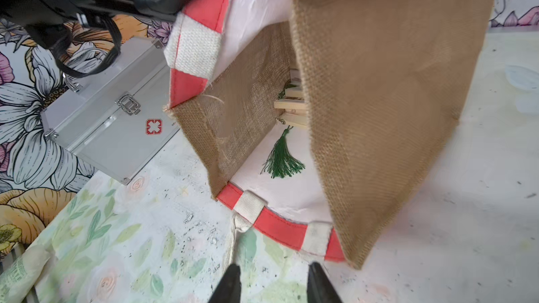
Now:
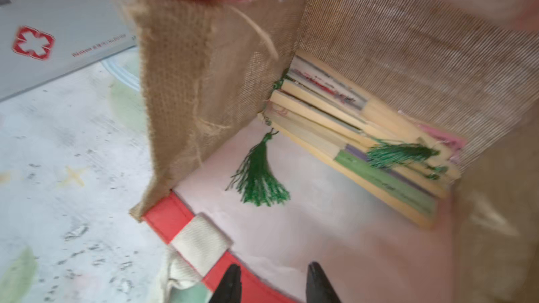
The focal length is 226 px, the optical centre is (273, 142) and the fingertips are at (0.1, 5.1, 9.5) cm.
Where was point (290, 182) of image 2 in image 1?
[303, 156]
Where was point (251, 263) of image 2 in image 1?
[280, 211]
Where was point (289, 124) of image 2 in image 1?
[299, 118]
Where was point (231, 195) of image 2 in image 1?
[264, 175]
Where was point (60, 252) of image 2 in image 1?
[183, 229]
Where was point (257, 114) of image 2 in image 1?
[275, 119]
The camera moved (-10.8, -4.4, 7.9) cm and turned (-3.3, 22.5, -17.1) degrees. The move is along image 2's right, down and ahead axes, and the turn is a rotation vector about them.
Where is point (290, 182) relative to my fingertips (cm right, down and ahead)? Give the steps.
Same point in image 1: (303, 156)
Lens distortion: small
Corrected for the turn = (303, 156) rotated by (3.3, -22.5, 17.1) degrees = (210, 138)
Shift in x = 210 - 290 = -80 px
Pixels from centre = 210 - 273 = -63 px
Depth = (focal length · move right - pixels from centre · move ahead) / shift = (226 · (-10.8) - (-63) · 7.9) / (-80) = (-2440.8 - (-497.7)) / (-80) = -1943.1 / (-80) = 24.3 cm
Right of the camera ≈ 1.8 cm
Down from the camera ≈ 4.0 cm
Offset = (right, down, depth) - fingertips = (1.8, 4.0, 24.3) - (0.1, 5.1, 9.5) = (1.7, -1.1, 14.8) cm
Between the fingers? no
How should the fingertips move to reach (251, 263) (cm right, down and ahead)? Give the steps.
Same point in image 1: (280, 211)
Lens distortion: small
Corrected for the turn = (280, 211) rotated by (3.3, -22.5, 17.1) degrees = (169, 187)
Shift in x = 169 - 251 = -82 px
Pixels from centre = 169 - 273 = -104 px
Depth = (focal length · move right - pixels from centre · move ahead) / shift = (226 · (-10.8) - (-104) · 7.9) / (-82) = (-2440.8 - (-821.6)) / (-82) = -1619.2 / (-82) = 19.7 cm
Right of the camera ≈ -1.9 cm
Down from the camera ≈ 9.8 cm
Offset = (right, down, depth) - fingertips = (-1.9, 9.8, 19.7) - (0.1, 5.1, 9.5) = (-2.0, 4.7, 10.2) cm
Between the fingers? no
